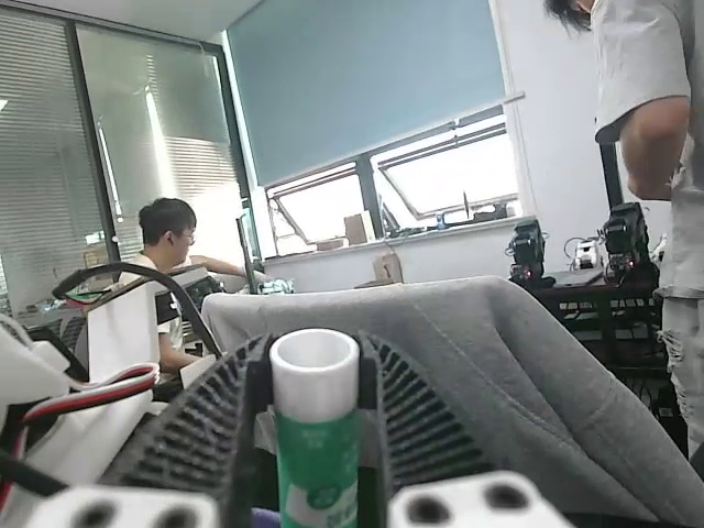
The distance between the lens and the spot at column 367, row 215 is 246.1 centimetres.
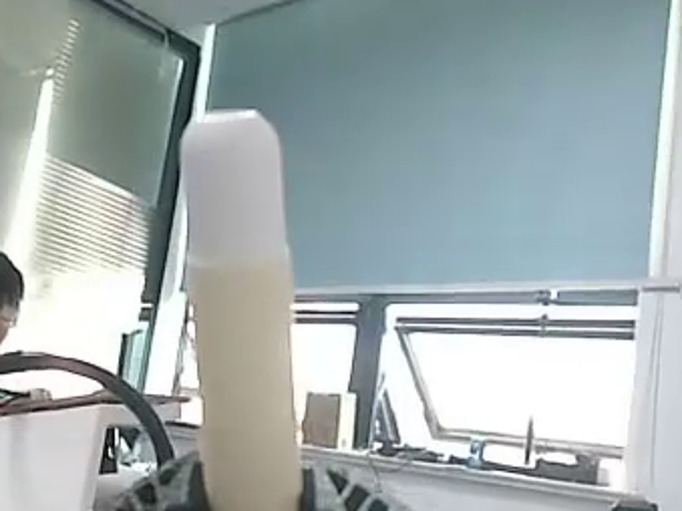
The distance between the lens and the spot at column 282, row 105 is 280.1 centimetres.
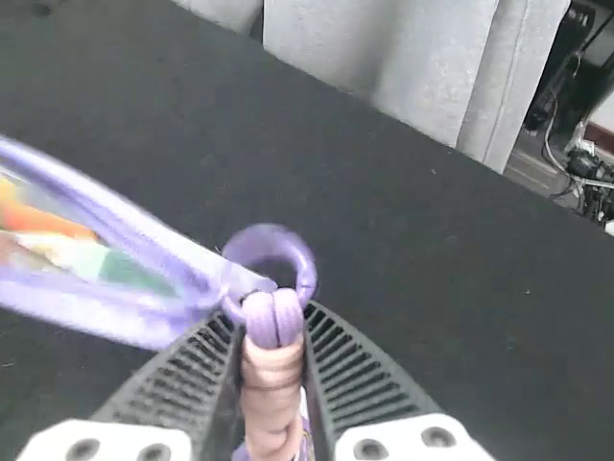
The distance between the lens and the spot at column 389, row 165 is 38.4 centimetres.
